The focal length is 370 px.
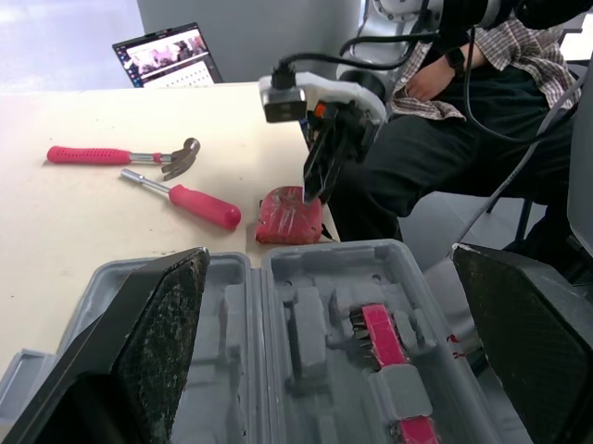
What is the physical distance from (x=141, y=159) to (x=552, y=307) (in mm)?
438

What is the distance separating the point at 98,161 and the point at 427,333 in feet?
1.301

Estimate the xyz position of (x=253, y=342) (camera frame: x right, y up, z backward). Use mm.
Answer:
(-28, -74, -223)

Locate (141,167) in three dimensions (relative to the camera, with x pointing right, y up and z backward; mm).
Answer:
(-182, 63, -419)

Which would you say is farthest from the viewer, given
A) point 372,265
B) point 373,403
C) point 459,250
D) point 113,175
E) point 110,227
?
point 113,175

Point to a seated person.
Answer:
[463, 111]

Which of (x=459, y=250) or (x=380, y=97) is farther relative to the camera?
(x=380, y=97)

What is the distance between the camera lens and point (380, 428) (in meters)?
0.190

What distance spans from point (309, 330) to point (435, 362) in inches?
3.08

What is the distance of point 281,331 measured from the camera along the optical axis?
9.19 inches

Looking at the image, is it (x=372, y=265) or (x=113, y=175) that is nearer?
(x=372, y=265)

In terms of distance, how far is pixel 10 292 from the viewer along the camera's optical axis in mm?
275

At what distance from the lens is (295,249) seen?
290 mm

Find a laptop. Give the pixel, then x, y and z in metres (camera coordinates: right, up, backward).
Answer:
(166, 55), at (-0.340, 0.428, -0.930)

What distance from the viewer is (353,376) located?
8.40 inches

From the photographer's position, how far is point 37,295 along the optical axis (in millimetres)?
273

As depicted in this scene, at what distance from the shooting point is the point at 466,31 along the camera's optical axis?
30.9 centimetres

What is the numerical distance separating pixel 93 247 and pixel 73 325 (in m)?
0.100

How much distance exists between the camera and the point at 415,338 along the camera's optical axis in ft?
0.739
